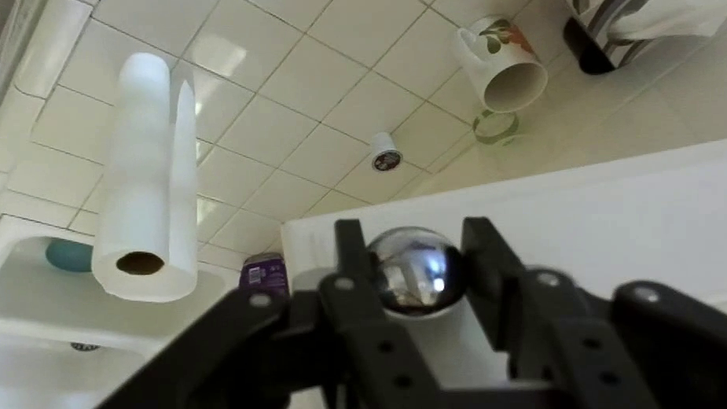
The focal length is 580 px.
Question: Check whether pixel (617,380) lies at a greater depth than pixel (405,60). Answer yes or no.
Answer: No.

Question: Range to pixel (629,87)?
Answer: Around 76.6 centimetres.

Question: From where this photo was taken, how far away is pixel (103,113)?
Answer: Around 72.8 centimetres.

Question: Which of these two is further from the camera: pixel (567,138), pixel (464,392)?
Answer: Pixel (567,138).

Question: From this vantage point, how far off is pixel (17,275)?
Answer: Around 117.7 centimetres.

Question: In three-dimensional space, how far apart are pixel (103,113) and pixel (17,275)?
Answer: Around 65.7 centimetres.

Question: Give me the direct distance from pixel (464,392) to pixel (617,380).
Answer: Around 2.3 centimetres.

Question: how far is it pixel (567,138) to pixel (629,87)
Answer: Around 9.9 centimetres.

